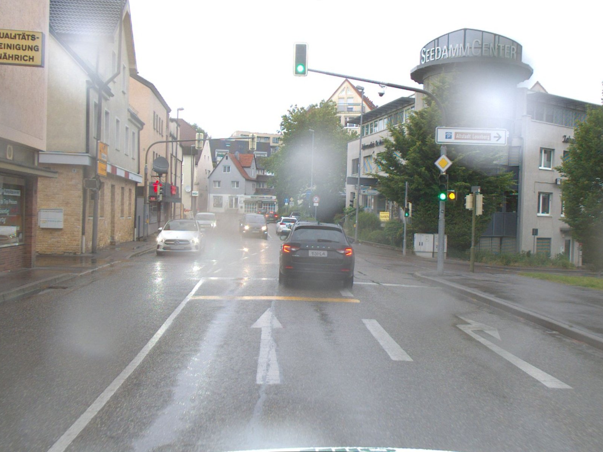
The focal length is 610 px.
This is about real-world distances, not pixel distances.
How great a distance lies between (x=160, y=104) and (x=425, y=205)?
70.1 feet

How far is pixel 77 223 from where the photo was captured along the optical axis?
898 inches

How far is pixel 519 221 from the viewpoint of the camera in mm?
44184

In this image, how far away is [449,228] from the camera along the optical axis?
126ft

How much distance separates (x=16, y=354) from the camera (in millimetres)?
7021

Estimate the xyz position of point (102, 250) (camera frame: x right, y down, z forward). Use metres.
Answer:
(-8.18, 0.96, 25.30)

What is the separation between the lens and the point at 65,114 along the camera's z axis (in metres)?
22.6

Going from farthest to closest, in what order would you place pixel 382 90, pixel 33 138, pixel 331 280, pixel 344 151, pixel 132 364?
pixel 344 151
pixel 382 90
pixel 33 138
pixel 331 280
pixel 132 364

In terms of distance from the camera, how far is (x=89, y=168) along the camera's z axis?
2375cm

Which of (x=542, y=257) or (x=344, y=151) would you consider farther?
(x=344, y=151)

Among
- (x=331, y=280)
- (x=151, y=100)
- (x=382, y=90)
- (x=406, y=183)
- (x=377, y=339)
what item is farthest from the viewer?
(x=151, y=100)

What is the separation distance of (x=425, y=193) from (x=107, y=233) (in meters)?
20.0

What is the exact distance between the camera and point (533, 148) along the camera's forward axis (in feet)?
145

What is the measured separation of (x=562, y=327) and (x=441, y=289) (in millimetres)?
5906

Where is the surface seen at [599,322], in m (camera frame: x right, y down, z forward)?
(4.64, 1.43, 9.37)

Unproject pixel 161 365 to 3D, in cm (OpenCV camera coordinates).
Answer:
(-147, 140, 645)

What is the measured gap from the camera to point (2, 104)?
46.5 feet

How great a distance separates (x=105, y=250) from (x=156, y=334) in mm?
18240

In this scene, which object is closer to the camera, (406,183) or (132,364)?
(132,364)

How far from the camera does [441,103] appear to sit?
37.7 meters

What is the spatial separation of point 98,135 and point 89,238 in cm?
411

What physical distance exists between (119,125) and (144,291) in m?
18.1

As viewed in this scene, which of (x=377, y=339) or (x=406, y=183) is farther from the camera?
(x=406, y=183)
